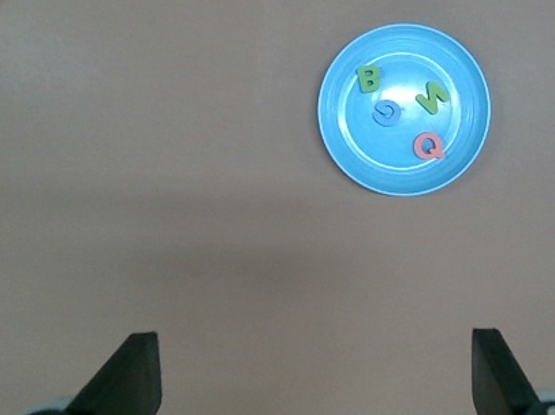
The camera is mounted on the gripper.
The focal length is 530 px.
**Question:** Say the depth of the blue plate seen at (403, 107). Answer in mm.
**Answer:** 623 millimeters from the camera.

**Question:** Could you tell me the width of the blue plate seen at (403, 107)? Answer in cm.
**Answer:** 19.8 centimeters

